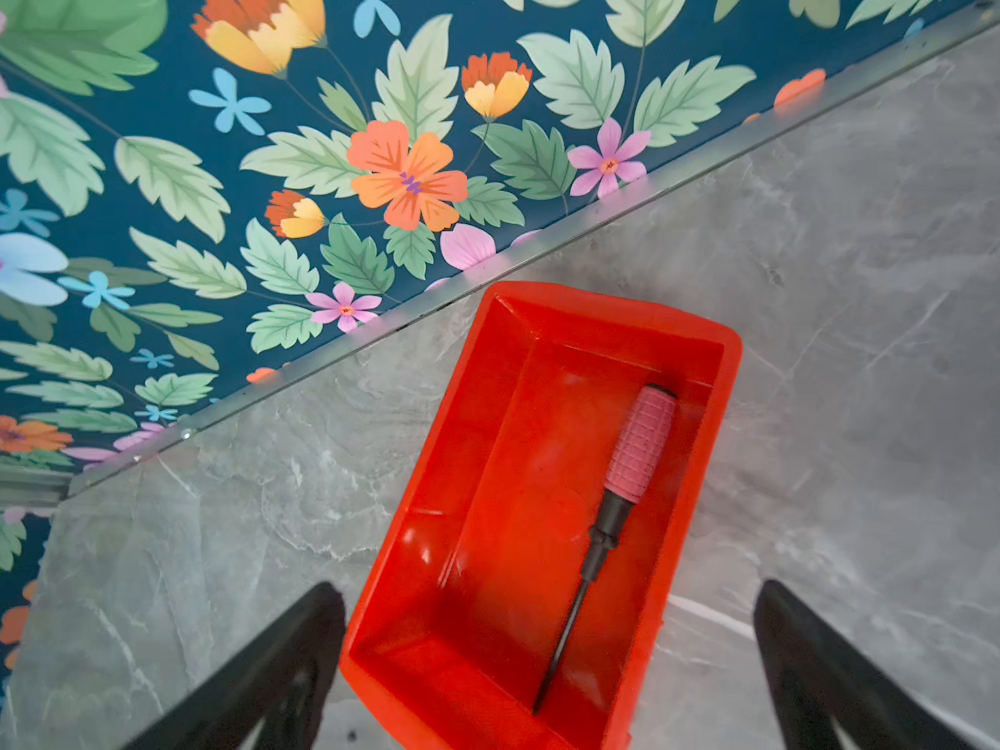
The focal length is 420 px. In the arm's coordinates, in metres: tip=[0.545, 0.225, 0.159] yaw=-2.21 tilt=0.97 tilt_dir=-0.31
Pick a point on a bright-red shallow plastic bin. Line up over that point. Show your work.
Bright-red shallow plastic bin: pixel (473, 582)
Where the gripper would land: (644, 592)
Offset right in the image ≈ -0.095 m
Offset up in the image ≈ 0.003 m
Image right, in the arm's axes = (cos(yaw), sin(yaw)) = (cos(-2.21), sin(-2.21)) = (-0.597, -0.803)
Image up, in the arm's axes = (-sin(yaw), cos(yaw)) = (0.803, -0.597)
Move = offset right · image right + offset up · image up = -0.095 · (-0.597, -0.803) + 0.003 · (0.803, -0.597) = (0.059, 0.074) m
Goal = tip + move = (0.545, 0.225) + (0.059, 0.074) = (0.604, 0.299) m
Distance to move = √(0.059² + 0.074²) = 0.095 m
Lined up before moving (within 0.02 m)? 0.095 ≥ 0.02, so no
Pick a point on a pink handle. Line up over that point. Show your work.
Pink handle: pixel (648, 425)
Where the gripper would land: (644, 592)
Offset right in the image ≈ 0.014 m
Offset up in the image ≈ 0.072 m
Image right, in the arm's axes = (cos(yaw), sin(yaw)) = (cos(-2.21), sin(-2.21)) = (-0.597, -0.803)
Image up, in the arm's axes = (-sin(yaw), cos(yaw)) = (0.803, -0.597)
Move = offset right · image right + offset up · image up = 0.014 · (-0.597, -0.803) + 0.072 · (0.803, -0.597) = (0.049, -0.054) m
Goal = tip + move = (0.545, 0.225) + (0.049, -0.054) = (0.594, 0.171) m
Distance to move = √(0.049² + (-0.054)²) = 0.073 m
Lined up before moving (within 0.02 m)? 0.073 ≥ 0.02, so no
